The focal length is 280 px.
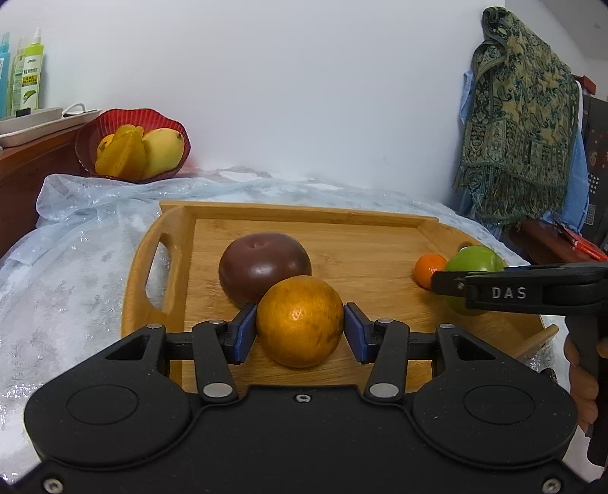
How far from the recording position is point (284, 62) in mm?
538

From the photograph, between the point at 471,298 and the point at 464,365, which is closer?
the point at 464,365

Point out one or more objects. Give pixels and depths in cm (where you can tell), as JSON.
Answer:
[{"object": "small orange", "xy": [428, 268]}, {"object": "apple", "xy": [473, 260], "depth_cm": 20.1}, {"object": "wooden tray", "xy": [342, 219], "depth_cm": 35.5}, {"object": "dark purple fruit", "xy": [264, 264], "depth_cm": 17.9}, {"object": "patterned scarf", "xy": [521, 114], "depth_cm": 57.0}, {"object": "red bowl", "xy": [114, 118], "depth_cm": 43.1}]

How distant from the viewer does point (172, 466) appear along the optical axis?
0.114 ft

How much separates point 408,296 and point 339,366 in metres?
0.112

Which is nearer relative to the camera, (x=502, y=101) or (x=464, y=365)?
(x=464, y=365)

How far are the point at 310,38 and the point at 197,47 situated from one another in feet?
0.821

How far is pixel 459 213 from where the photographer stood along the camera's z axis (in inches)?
30.23

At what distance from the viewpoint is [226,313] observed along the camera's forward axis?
19.3cm

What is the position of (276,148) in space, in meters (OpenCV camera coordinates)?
(-0.062, -0.210, 0.631)

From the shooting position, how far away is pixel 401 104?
2.072 feet

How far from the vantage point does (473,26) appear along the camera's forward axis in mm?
533

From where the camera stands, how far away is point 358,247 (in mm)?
313

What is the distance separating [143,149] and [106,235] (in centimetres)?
17.3

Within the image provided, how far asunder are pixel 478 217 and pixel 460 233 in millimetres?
379

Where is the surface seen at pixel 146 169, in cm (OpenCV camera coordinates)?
(-24.6, -11.0, 38.8)

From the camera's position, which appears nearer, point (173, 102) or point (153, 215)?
point (153, 215)

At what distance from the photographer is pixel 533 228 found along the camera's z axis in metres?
0.588
